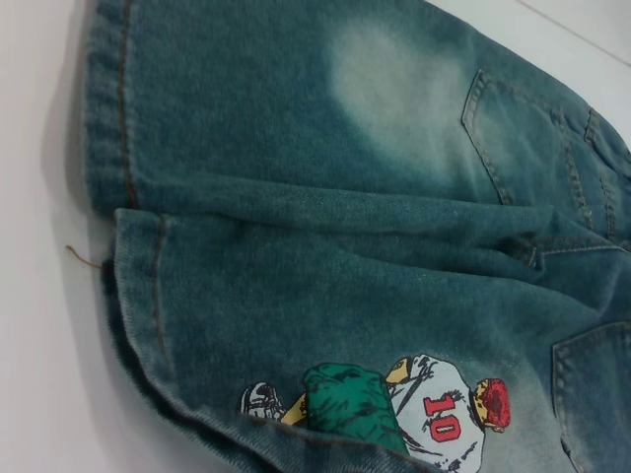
(1) The spot at [455, 55] farther than the spot at [266, 237] by? Answer in millimetres.
Solution: 169 mm
(2) What's the distance from my viewpoint to the hems at [128, 296]? Answer in millimetres.
Solution: 193 mm
(3) I want to know how far the spot at [531, 236] is from the camera. Answer in millimetres.
Solution: 337 mm
(4) Are the camera and the spot at [234, 389] separated by more than 510 mm? Reply YES or NO.
Solution: NO
(5) Okay, the spot at [330, 154] versus the spot at [73, 174]: which one's closer to the camera?
Solution: the spot at [73, 174]
(6) Distance of the spot at [217, 120] from the lens? Answer in millimetres.
Solution: 249 mm
